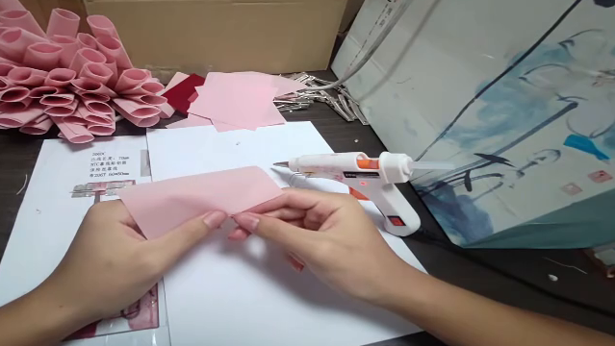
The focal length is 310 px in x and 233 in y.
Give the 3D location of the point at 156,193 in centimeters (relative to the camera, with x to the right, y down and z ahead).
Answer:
(-9.4, 1.7, 17.8)

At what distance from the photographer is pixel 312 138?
390 millimetres

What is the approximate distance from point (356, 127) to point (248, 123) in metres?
0.15

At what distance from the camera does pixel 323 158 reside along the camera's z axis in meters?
0.28

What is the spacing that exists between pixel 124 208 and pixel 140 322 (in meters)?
0.11

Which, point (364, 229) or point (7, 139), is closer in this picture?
point (364, 229)

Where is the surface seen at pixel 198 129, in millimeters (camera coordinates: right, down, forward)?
(-128, -68, 344)

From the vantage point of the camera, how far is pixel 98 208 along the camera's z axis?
161mm

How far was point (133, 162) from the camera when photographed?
289 millimetres

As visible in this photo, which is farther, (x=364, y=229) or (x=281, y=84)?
(x=281, y=84)

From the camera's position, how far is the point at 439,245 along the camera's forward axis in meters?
0.32

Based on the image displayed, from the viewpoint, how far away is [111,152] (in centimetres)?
28.9

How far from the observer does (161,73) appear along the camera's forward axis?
37.4 cm

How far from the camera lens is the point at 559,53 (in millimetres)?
244

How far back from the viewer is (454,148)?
12.64 inches

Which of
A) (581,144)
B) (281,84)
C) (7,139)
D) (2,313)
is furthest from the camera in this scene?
(281,84)

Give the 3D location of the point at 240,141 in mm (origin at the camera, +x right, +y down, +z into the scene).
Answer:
(-77, -49, 347)

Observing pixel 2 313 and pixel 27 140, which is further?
pixel 27 140

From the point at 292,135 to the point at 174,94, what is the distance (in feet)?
0.55

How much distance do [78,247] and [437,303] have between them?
212mm

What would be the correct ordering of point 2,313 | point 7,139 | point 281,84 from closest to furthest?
point 2,313 < point 7,139 < point 281,84

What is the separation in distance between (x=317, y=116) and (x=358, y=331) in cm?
31.9

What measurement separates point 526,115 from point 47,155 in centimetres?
41.6
